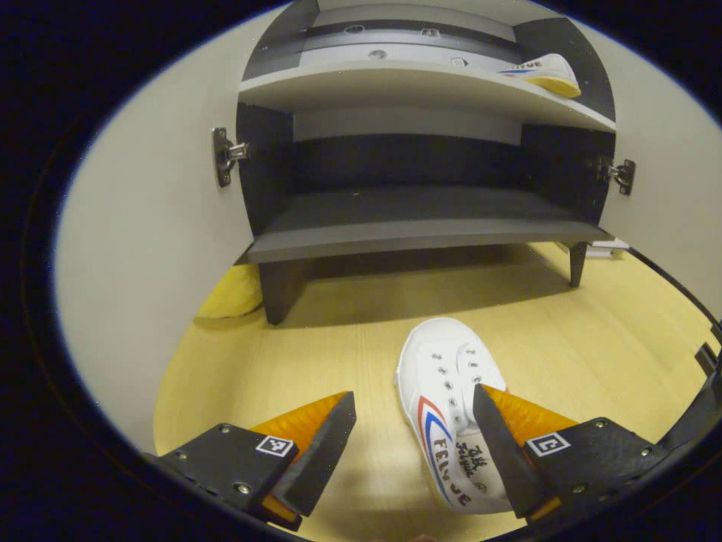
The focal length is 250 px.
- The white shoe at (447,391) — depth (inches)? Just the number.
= 5.9
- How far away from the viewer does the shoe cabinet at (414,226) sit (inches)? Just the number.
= 8.6
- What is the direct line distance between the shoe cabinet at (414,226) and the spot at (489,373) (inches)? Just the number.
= 6.5
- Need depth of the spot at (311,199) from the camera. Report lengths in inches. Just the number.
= 13.9
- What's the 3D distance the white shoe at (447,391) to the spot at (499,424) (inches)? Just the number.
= 2.9
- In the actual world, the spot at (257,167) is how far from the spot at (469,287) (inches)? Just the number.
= 12.7
